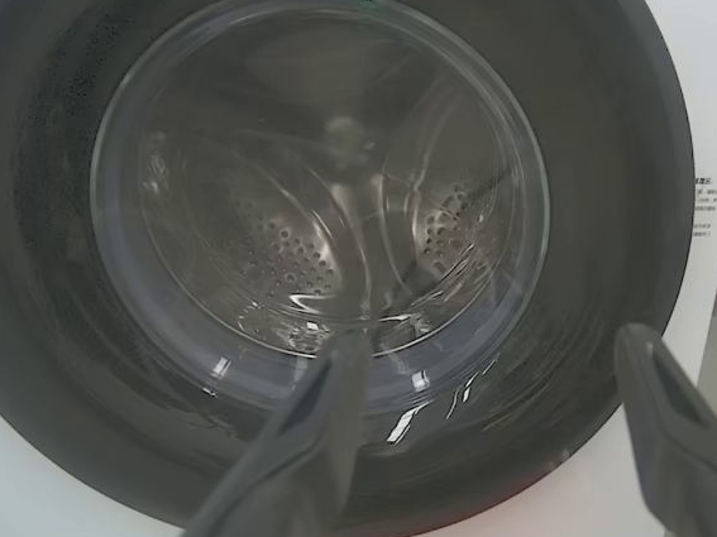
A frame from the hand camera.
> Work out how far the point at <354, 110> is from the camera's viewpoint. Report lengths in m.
0.456m
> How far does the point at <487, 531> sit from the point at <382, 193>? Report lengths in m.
0.315m
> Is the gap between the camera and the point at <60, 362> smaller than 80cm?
yes
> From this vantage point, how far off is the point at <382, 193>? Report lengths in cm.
48.5cm
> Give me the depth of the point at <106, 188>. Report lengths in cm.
45.6cm
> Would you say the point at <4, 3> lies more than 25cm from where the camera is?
yes
